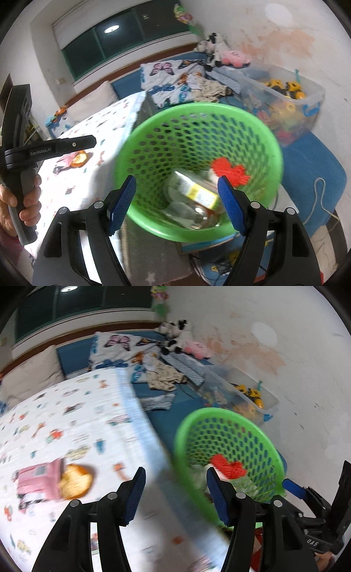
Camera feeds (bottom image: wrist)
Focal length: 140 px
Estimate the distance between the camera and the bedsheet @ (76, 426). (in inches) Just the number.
8.8
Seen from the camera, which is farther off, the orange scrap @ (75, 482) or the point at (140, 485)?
orange scrap @ (75, 482)
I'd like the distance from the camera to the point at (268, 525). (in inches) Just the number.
2.1
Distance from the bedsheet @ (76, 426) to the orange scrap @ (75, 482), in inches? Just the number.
5.1
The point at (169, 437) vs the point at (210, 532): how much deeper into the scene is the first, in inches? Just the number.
19.5
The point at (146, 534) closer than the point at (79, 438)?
Yep.
